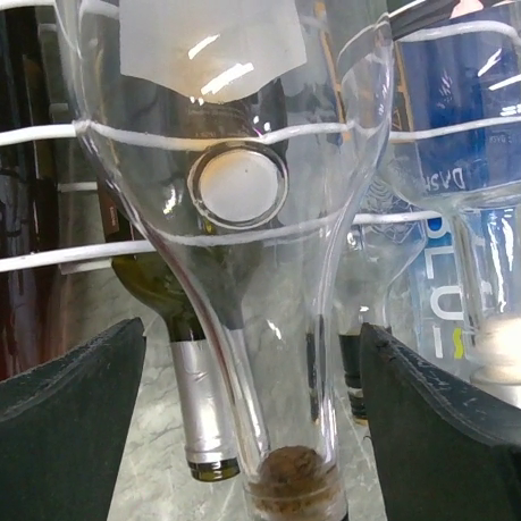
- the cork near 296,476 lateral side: right
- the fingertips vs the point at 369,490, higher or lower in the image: higher
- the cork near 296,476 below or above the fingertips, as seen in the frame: below
